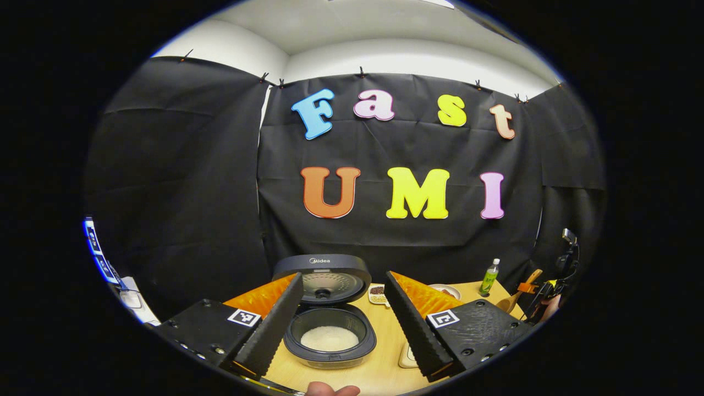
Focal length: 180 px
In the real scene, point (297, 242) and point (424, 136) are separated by 93.1 cm, point to point.
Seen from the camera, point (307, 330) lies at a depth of 36.0 cm.
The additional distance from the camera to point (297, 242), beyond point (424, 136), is 12.3 cm.
